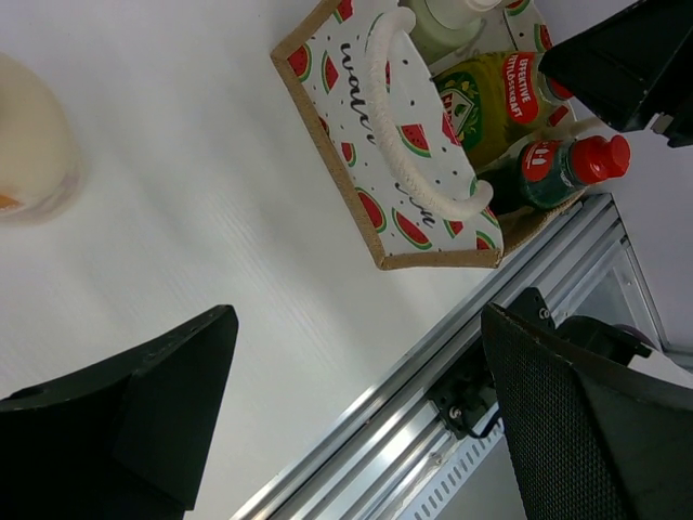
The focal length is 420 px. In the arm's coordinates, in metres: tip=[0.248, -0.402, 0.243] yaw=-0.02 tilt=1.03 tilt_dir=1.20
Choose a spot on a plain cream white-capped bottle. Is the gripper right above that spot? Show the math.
Plain cream white-capped bottle: at (39, 156)
Where the gripper would land: (221, 300)
Error right in the image: about -0.107 m
Error up in the image: about 0.070 m
Image right, in the arm's axes = (cos(yaw), sin(yaw)) = (cos(-0.02), sin(-0.02)) = (1.000, -0.020)
Image up, in the arm's axes = (-sin(yaw), cos(yaw)) = (0.020, 1.000)
Move = error right * image right + error up * image up = -0.107 * (1.000, -0.020) + 0.070 * (0.020, 1.000) = (-0.106, 0.072) m
Target = tip + move = (0.248, -0.402) + (-0.106, 0.072) = (0.142, -0.330) m
Length of the move = sqrt((-0.106)^2 + 0.072^2) = 0.128 m
Lined up (within 0.02 m)? 0.128 >= 0.02, so no
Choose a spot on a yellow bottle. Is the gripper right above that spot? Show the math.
Yellow bottle: at (496, 96)
Where the gripper would land: (221, 300)
Error right in the image: about 0.160 m
Error up in the image: about 0.146 m
Image right, in the arm's axes = (cos(yaw), sin(yaw)) = (cos(-0.02), sin(-0.02)) = (1.000, -0.020)
Image up, in the arm's axes = (-sin(yaw), cos(yaw)) = (0.020, 1.000)
Move = error right * image right + error up * image up = 0.160 * (1.000, -0.020) + 0.146 * (0.020, 1.000) = (0.163, 0.143) m
Target = tip + move = (0.248, -0.402) + (0.163, 0.143) = (0.411, -0.259) m
Length of the move = sqrt(0.163^2 + 0.143^2) = 0.217 m
Lined up (within 0.02 m)? 0.217 >= 0.02, so no
